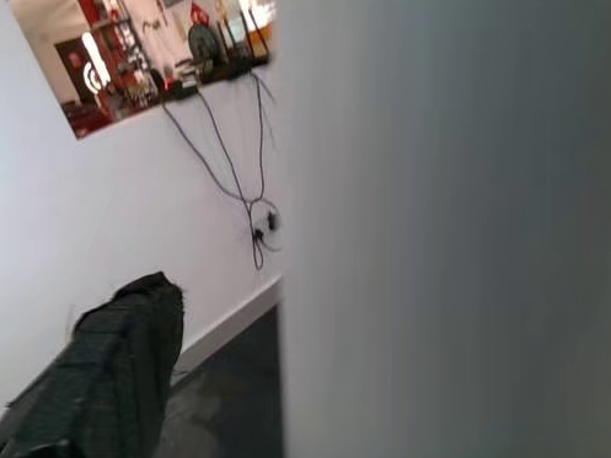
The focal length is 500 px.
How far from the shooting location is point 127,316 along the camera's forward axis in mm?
83

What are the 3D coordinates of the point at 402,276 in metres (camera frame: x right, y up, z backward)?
(0.009, -0.004, -0.046)

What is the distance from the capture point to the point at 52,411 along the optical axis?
62 millimetres

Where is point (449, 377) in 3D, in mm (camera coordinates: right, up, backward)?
(14, -15, -49)

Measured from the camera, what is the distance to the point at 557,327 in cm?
4.6

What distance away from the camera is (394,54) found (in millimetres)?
39

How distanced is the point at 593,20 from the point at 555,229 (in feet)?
0.05

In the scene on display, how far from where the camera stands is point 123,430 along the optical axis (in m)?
0.07

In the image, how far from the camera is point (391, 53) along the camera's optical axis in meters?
0.04

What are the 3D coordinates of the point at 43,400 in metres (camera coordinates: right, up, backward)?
(-0.034, -0.023, -0.064)

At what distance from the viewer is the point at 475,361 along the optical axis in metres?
0.05

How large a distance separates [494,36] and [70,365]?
0.219 ft

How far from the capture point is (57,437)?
0.193 feet

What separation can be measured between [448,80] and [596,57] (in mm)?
11

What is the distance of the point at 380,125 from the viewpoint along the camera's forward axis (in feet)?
0.14

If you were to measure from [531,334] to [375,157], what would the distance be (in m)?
0.02
